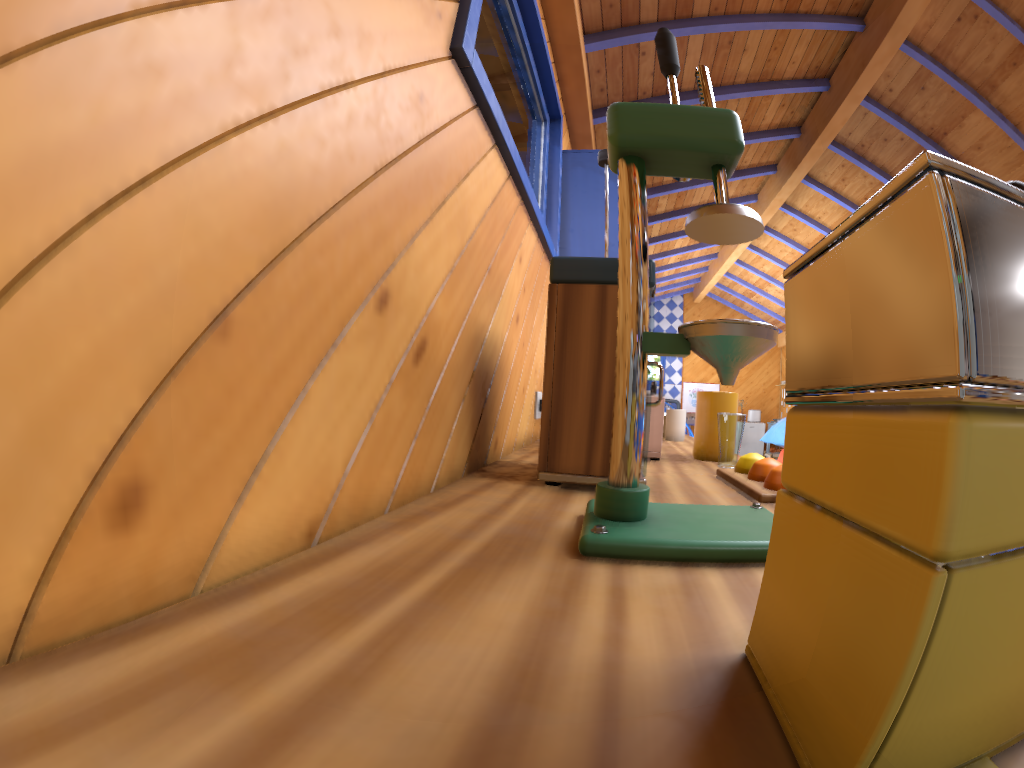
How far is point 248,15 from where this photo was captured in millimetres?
168

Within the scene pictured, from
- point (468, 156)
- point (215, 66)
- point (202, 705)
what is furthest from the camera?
point (468, 156)

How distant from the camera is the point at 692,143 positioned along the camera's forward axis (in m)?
0.357

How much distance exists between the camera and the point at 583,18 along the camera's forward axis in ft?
4.704

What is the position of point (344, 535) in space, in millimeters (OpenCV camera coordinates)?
(-142, 129, 335)

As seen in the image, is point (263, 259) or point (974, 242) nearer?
point (974, 242)

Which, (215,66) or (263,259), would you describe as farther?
(263,259)

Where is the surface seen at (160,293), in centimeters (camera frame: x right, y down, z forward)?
(-17.9, -4.6, 16.7)

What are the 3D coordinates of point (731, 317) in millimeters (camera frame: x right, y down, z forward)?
(3989, -1208, 7145)

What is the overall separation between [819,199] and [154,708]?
184.88 inches

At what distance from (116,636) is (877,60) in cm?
310.0

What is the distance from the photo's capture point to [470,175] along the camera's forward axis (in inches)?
24.18

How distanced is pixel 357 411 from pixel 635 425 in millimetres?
250

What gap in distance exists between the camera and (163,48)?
4.87 inches

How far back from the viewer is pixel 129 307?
0.149 m

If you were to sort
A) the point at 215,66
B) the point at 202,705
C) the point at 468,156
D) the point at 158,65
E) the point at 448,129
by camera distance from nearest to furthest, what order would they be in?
the point at 202,705 < the point at 158,65 < the point at 215,66 < the point at 448,129 < the point at 468,156

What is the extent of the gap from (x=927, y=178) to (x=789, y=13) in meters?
2.591

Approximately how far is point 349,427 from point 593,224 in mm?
1450

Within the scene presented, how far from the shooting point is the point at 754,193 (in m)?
3.617

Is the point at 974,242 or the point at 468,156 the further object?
the point at 468,156

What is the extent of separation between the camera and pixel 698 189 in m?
3.408

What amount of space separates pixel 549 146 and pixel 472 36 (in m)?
1.128

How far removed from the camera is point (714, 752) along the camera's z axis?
0.346 feet
